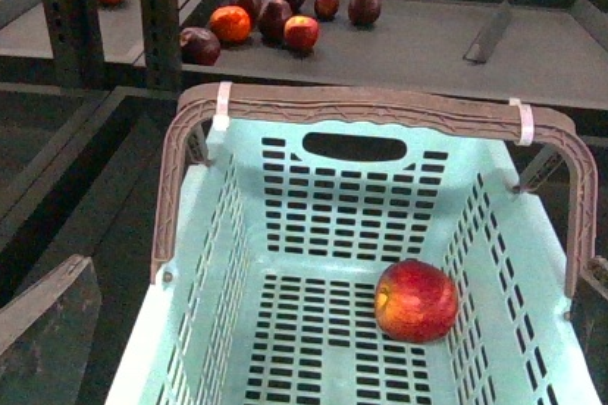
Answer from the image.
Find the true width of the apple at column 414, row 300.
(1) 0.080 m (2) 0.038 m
(1) 0.080 m
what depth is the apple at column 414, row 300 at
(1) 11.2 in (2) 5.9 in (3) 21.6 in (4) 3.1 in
(3) 21.6 in
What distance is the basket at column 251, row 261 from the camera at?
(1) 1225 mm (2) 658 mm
(2) 658 mm
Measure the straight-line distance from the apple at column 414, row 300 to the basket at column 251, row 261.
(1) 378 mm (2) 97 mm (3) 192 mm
(3) 192 mm
